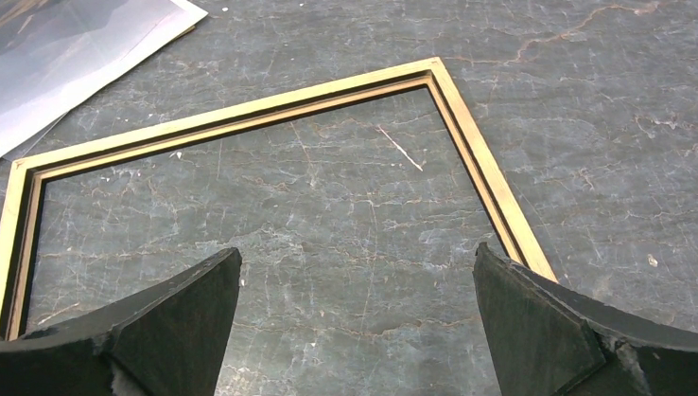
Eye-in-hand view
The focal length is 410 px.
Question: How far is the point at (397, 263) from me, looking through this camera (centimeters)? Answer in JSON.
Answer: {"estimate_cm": 33.6}

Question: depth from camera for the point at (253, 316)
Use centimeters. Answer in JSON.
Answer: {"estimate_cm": 32.5}

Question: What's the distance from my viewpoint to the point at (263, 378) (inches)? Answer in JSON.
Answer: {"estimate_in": 11.8}

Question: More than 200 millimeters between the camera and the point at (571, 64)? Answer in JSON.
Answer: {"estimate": true}

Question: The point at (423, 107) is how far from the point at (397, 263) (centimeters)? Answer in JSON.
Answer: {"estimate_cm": 17.0}

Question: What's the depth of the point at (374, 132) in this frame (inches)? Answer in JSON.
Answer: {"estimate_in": 16.0}

